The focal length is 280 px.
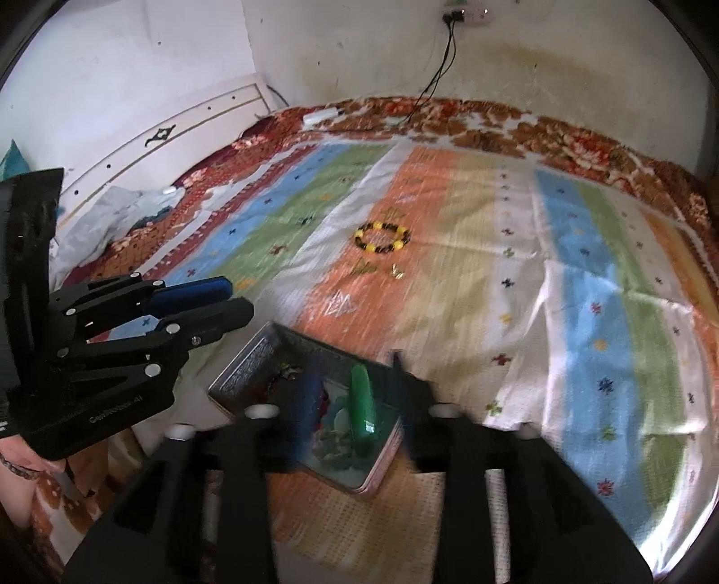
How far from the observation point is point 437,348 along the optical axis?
0.27 m

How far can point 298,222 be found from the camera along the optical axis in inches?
18.16

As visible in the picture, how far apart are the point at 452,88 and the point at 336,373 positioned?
1063 millimetres

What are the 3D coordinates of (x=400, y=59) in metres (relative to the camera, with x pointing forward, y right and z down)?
(0.757, 0.161, -0.896)

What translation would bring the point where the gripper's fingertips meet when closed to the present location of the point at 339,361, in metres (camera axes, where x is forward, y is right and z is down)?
(0.090, -0.017, 0.018)

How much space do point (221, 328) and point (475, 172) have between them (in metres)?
0.59

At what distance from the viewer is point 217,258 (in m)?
0.42

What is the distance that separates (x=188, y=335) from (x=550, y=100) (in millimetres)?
1164

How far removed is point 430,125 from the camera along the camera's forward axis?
2.476 ft

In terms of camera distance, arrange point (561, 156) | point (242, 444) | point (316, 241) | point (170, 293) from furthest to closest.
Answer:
point (561, 156) → point (316, 241) → point (170, 293) → point (242, 444)

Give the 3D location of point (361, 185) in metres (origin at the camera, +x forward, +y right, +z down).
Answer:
(0.530, 0.006, -0.220)

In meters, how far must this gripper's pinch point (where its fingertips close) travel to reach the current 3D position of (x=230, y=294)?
0.10

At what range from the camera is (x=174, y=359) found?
0.10 meters

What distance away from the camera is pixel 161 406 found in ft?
0.25

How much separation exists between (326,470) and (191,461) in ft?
0.56

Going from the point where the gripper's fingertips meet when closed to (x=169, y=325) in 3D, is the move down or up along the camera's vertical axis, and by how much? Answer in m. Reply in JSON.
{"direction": "up", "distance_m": 0.022}

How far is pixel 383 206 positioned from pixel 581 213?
0.41 metres

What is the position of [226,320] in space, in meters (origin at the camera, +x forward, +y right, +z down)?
(0.130, -0.067, 0.013)

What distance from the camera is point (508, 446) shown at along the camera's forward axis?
0.220 feet

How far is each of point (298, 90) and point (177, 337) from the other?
1.35m

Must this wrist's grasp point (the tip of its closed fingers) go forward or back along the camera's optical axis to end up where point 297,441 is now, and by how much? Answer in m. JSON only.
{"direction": "back", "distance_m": 0.058}

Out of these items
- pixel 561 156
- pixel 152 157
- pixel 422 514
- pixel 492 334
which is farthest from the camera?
pixel 152 157

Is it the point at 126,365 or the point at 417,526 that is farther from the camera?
the point at 417,526

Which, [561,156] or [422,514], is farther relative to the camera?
[561,156]

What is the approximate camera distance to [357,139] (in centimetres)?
75.1

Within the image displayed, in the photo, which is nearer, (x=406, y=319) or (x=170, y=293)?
(x=170, y=293)

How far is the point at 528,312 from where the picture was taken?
27.8 cm
